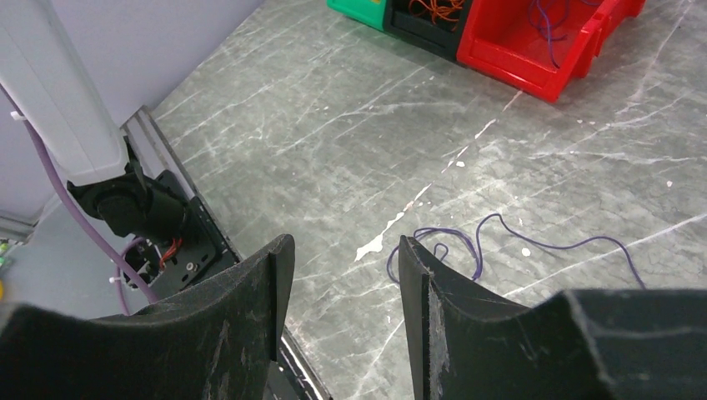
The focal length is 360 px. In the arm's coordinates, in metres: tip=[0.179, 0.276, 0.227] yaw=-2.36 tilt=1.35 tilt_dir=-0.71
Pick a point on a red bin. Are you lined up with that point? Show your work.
Red bin: at (513, 56)
Going straight down, the gripper lands at: (440, 319)
Gap right in the picture ~ 0.107 m
Gap up in the picture ~ 0.239 m
Picture right, in the arm's axes = (cos(yaw), sin(yaw)) = (cos(-2.36), sin(-2.36)) = (-0.710, -0.704)
Picture up, in the arm's axes = (-sin(yaw), cos(yaw)) = (0.704, -0.710)
Move = gap right * picture right + gap up * picture up = 0.107 * (-0.710, -0.704) + 0.239 * (0.704, -0.710) = (0.092, -0.245) m
Goal = tip + move = (0.179, 0.276) + (0.092, -0.245) = (0.271, 0.031) m
Length of the move = sqrt(0.092**2 + (-0.245)**2) = 0.262 m
Lined up (within 0.02 m)? 0.262 >= 0.02, so no
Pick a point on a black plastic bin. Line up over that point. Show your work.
Black plastic bin: at (435, 37)
Going straight down, the gripper lands at: (440, 319)
Gap right in the picture ~ 0.033 m
Gap up in the picture ~ 0.308 m
Picture right, in the arm's axes = (cos(yaw), sin(yaw)) = (cos(-2.36), sin(-2.36)) = (-0.710, -0.704)
Picture up, in the arm's axes = (-sin(yaw), cos(yaw)) = (0.704, -0.710)
Move = gap right * picture right + gap up * picture up = 0.033 * (-0.710, -0.704) + 0.308 * (0.704, -0.710) = (0.193, -0.242) m
Goal = tip + move = (0.179, 0.276) + (0.193, -0.242) = (0.372, 0.034) m
Length of the move = sqrt(0.193**2 + (-0.242)**2) = 0.310 m
Lined up before the move (within 0.02 m)? 0.310 >= 0.02, so no
